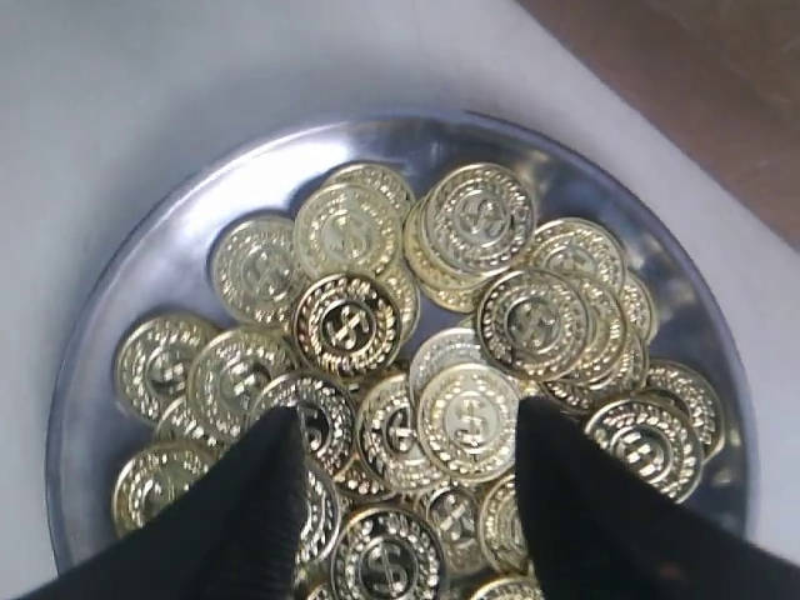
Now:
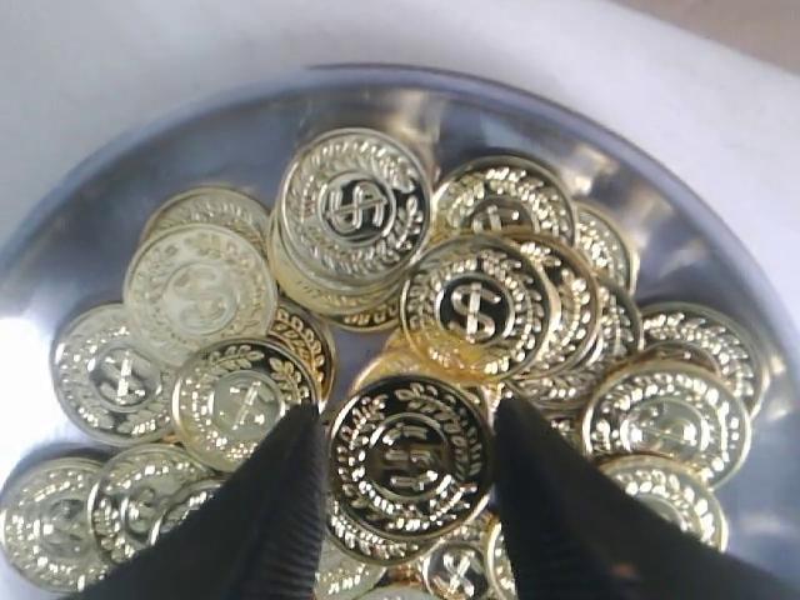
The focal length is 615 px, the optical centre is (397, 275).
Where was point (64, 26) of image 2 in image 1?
[325, 29]
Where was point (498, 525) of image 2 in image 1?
[497, 484]
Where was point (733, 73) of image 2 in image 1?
[753, 228]
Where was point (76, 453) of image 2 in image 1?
[206, 315]
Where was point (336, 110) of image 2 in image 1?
[493, 150]
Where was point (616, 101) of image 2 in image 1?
[673, 218]
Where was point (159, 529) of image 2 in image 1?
[245, 394]
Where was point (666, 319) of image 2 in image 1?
[666, 371]
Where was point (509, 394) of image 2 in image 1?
[538, 390]
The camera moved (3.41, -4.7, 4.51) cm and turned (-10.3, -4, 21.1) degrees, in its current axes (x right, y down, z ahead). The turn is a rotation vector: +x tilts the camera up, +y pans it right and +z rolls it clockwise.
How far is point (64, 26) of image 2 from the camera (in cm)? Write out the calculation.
Same point in image 1: (325, 29)
Lens distortion: small
Without the rotation = (325, 29) rotated by (10.3, 4, -21.1) degrees = (252, -65)
Shift in x = 252 - 64 = 188 px
Pixels from centre = 252 - 397 = -145 px
Depth = (focal length * move right - pixels from centre * move ahead) / shift = (615 * 3.41 - (-145) * 4.51) / 188 = (2097.15 - (-653.95)) / 188 = 2751.1 / 188 = 14.6 cm
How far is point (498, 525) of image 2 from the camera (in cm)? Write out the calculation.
Same point in image 1: (497, 484)
Lens distortion: small
Without the rotation = (497, 484) rotated by (10.3, 4, -21.1) degrees = (584, 316)
Shift in y = 316 - 525 = -209 px
Pixels from centre = 316 - 275 = 41 px
Depth = (focal length * move down - pixels from centre * move ahead) / shift = (615 * (-4.7) - 41 * 4.51) / (-209) = (-2890.5 - 184.91) / (-209) = -3075.41 / (-209) = 14.7 cm
